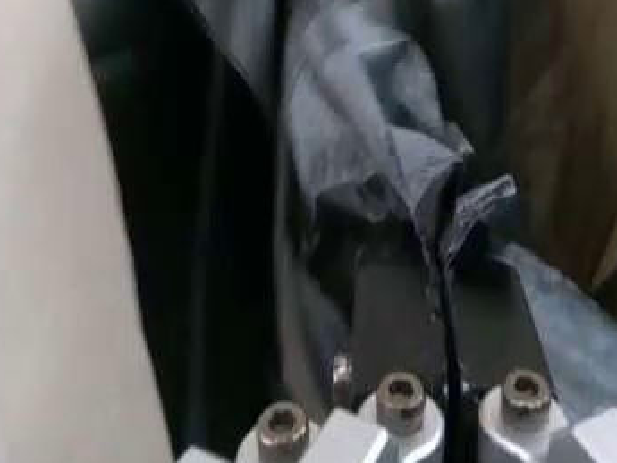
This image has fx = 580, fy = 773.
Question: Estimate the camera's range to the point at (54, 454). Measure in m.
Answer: ~0.370m

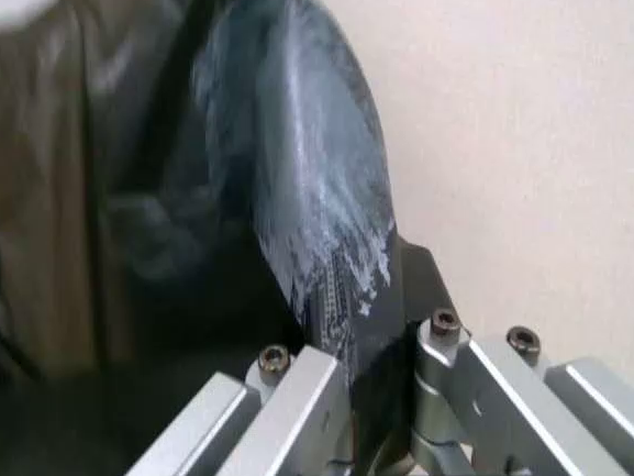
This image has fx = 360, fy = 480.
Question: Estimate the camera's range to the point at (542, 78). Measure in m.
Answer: ~0.275m

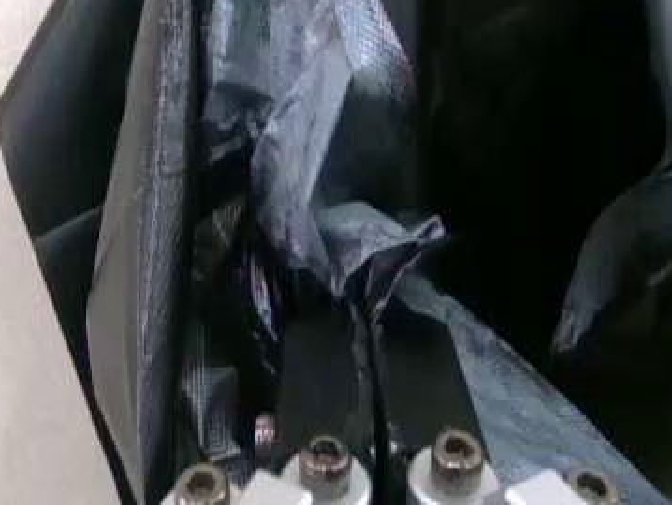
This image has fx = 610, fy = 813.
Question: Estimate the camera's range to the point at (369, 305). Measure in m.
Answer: ~0.122m

